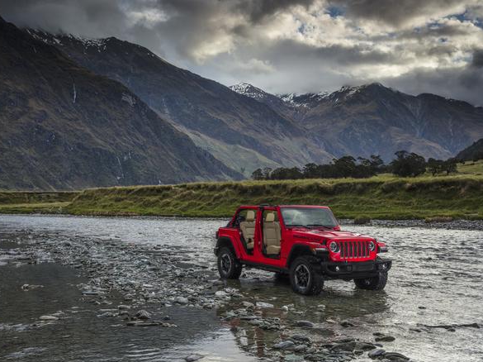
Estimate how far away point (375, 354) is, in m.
8.703
